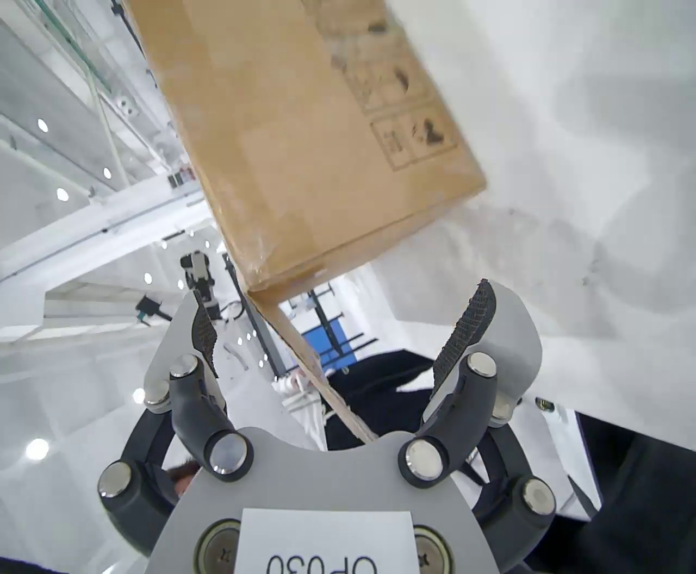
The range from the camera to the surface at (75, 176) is 338.3 centimetres.
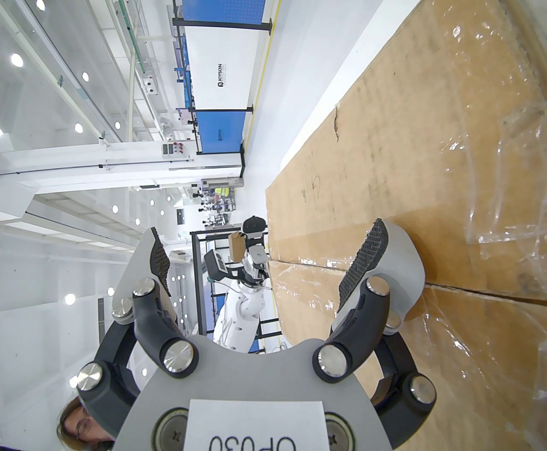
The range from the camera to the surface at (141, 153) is 325.2 centimetres.
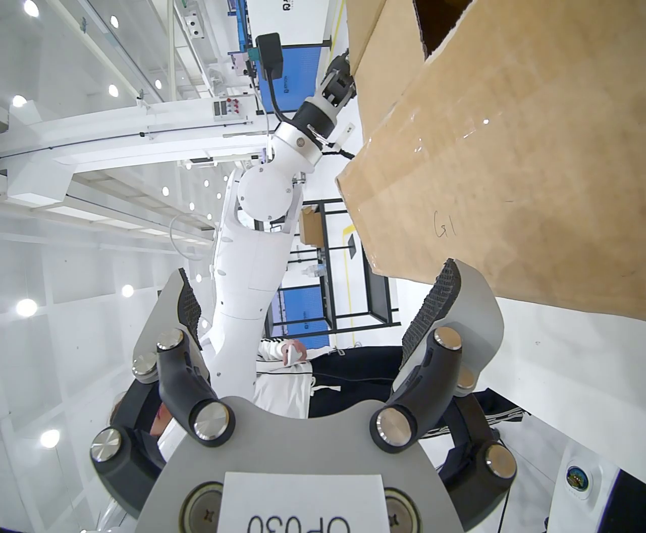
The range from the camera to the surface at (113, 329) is 435.4 centimetres.
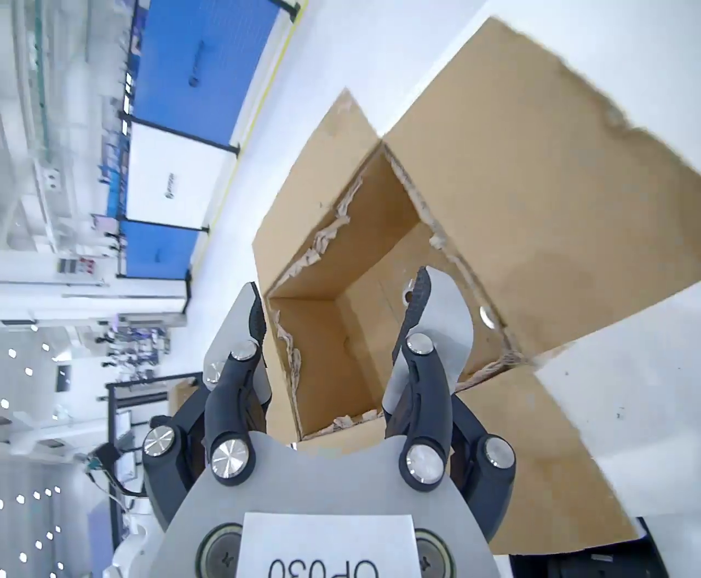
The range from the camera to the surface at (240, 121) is 265.9 centimetres.
